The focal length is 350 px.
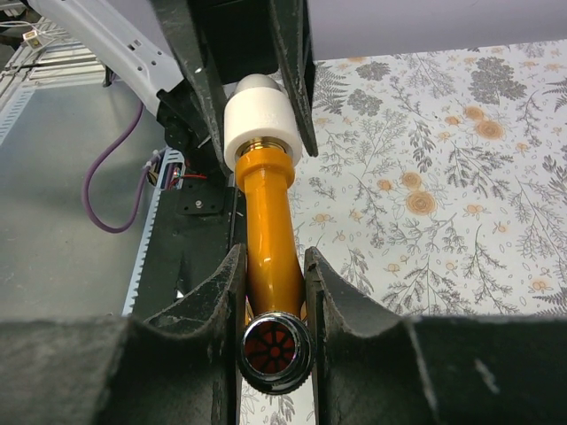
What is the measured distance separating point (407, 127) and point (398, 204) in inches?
6.04

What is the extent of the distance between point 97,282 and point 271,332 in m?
0.440

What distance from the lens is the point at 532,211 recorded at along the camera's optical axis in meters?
0.445

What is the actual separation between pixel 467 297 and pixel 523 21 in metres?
0.601

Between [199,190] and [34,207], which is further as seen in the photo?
[34,207]

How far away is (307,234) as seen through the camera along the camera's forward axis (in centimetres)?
46.7

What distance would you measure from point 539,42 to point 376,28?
0.967 ft

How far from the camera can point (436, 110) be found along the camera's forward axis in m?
0.565

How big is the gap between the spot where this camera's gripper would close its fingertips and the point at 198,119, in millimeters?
329

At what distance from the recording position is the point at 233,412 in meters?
0.087

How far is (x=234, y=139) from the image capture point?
6.08 inches

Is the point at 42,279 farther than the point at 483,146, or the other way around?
the point at 483,146

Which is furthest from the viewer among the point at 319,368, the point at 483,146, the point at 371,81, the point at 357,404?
the point at 371,81

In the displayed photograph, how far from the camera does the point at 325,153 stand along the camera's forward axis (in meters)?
0.542

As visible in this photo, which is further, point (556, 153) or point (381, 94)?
point (381, 94)

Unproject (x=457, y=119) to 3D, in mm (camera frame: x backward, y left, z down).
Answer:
(-548, -279, -150)

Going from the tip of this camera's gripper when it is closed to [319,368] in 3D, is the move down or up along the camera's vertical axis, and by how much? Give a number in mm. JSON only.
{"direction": "down", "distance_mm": 23}

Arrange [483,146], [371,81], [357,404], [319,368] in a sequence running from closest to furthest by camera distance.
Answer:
[357,404]
[319,368]
[483,146]
[371,81]

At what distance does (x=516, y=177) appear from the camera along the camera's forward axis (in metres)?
0.475

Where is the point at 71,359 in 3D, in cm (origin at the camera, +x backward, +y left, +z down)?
(-3.2, 2.0, 1.4)

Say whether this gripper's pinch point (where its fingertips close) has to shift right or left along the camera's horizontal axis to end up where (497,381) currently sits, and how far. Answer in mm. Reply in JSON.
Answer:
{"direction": "right", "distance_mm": 21}

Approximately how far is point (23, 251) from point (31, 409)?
0.599 meters

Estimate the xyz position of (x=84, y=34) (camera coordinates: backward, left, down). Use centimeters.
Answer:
(-41.0, 23.6, -21.4)

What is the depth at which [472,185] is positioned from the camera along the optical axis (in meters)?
0.477

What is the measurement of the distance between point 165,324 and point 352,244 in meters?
0.397

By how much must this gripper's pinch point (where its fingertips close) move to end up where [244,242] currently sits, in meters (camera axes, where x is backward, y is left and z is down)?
(-0.327, 0.049, 0.021)

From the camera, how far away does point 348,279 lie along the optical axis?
425 millimetres
